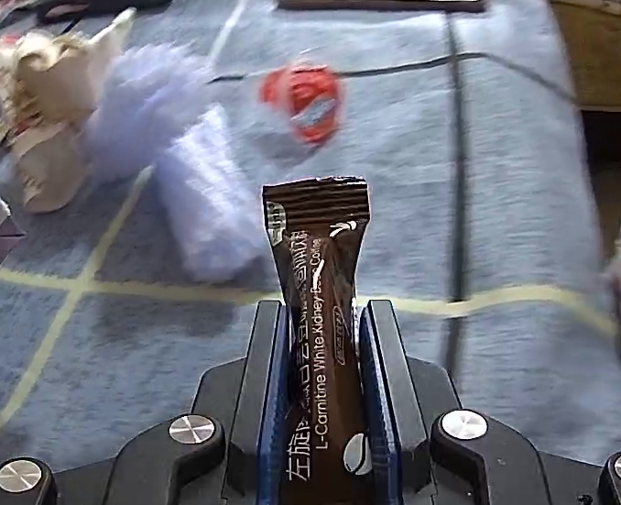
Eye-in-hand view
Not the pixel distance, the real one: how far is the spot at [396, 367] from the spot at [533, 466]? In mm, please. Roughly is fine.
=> 32 mm.
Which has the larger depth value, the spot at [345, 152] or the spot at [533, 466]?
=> The spot at [345, 152].
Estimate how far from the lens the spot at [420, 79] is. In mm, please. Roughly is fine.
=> 293 mm.
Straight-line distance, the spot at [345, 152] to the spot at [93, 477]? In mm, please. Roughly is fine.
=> 212 mm.
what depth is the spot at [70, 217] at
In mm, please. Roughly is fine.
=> 259 mm.
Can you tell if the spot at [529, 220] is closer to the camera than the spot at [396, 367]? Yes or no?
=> No.
